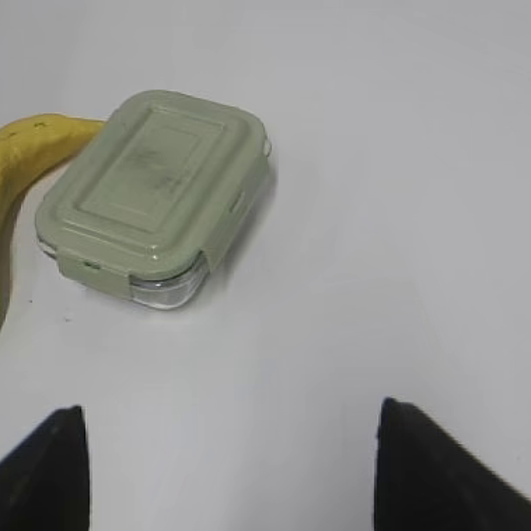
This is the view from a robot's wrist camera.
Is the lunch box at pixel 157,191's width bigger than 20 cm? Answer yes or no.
no
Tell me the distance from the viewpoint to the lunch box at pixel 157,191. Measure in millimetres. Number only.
397
